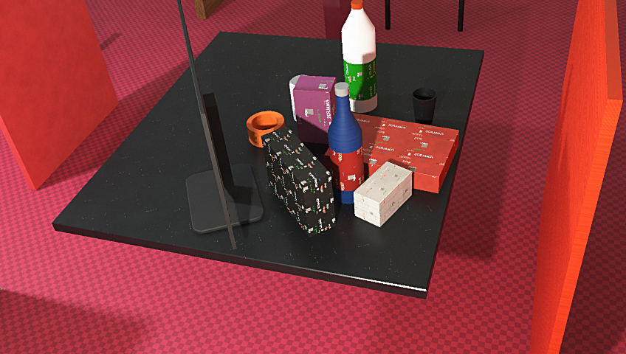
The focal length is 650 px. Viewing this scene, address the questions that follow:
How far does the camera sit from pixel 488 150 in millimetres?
2610

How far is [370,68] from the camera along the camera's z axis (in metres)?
1.736

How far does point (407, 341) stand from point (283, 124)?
0.762m

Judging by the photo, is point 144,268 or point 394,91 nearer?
point 394,91

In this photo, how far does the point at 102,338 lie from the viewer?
6.738ft

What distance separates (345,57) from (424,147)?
1.109 feet

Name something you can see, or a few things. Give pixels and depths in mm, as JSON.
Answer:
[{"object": "box", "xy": [299, 181], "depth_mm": 1366}]

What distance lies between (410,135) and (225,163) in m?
0.474

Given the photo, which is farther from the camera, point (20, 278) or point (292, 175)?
point (20, 278)

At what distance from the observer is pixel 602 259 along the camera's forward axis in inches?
83.56

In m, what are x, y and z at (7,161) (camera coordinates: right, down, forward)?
(-1.344, -0.070, 2.855)

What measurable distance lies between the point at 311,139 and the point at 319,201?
0.351m

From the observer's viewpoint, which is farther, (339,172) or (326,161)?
(326,161)

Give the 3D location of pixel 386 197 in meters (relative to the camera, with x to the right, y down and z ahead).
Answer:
(0.162, 0.045, 1.429)

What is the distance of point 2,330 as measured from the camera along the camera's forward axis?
83.39 inches

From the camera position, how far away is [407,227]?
145.0cm

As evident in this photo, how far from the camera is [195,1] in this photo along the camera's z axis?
12.212ft

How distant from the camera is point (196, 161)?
5.604ft
